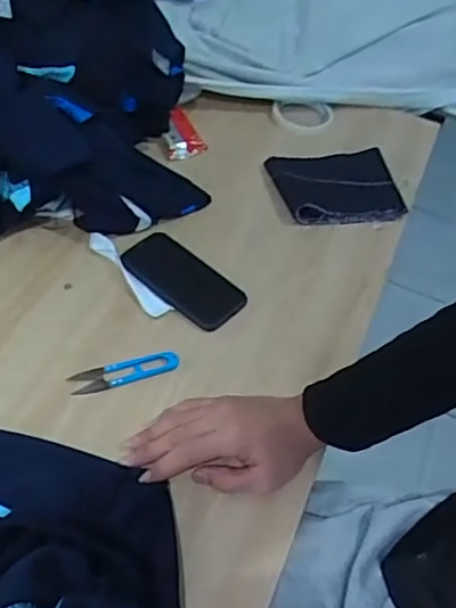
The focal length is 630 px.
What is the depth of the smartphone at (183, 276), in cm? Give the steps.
Edges: (134, 245), (231, 318)
True span across the line of sight ≈ 14.5 cm
Span in the image = √((231 − 134)² + (318 − 245)²) = 121 px
Depth = focal length × true span ÷ span in the image = 630 × 14.5 ÷ 121 = 75.5 cm
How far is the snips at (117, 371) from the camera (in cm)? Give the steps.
Edges: (72, 392), (180, 361)
True span across the line of sight ≈ 11.9 cm
Span in the image = √((180 − 72)² + (392 − 361)²) = 112 px
Depth = focal length × true span ÷ span in the image = 630 × 11.9 ÷ 112 = 66.9 cm
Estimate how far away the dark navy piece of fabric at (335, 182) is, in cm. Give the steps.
Edges: (264, 163), (406, 213)
True span across the line of sight ≈ 20.7 cm
Span in the image = √((406 − 264)² + (213 − 163)²) = 151 px
Depth = focal length × true span ÷ span in the image = 630 × 20.7 ÷ 151 = 86.4 cm
